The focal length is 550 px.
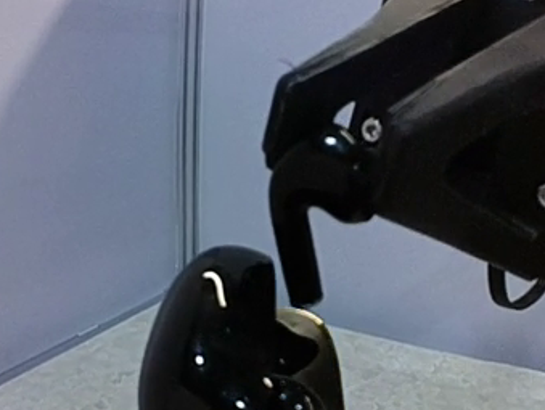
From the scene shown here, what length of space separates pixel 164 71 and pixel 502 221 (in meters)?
0.911

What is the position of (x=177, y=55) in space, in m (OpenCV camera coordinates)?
(-0.176, -0.277, 0.982)

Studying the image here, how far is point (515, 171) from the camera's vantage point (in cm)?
11.9

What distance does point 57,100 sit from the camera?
0.745 m

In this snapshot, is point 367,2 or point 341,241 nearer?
point 367,2

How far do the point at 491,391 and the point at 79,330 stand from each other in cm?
64.4

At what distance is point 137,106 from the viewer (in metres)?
0.904

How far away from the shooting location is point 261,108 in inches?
38.21

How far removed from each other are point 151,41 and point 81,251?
1.245ft

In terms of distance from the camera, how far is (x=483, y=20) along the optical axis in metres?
0.128

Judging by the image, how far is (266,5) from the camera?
3.025 feet

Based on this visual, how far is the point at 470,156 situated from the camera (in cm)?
12.7

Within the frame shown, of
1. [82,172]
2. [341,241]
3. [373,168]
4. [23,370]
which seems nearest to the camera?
[373,168]

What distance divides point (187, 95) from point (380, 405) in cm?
65.2

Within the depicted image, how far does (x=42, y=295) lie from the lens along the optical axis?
76.9cm

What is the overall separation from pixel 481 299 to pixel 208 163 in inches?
22.10

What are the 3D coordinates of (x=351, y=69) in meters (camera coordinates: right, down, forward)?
(0.014, -0.025, 0.097)

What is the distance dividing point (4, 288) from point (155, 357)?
2.370 feet

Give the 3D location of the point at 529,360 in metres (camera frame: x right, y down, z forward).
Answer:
(0.434, 0.263, 0.831)

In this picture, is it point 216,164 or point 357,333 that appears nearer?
point 357,333

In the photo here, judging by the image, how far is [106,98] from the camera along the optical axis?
0.837m

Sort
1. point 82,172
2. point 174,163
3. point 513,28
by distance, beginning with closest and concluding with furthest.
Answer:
point 513,28 < point 82,172 < point 174,163

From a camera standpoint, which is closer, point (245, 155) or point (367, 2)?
point (367, 2)
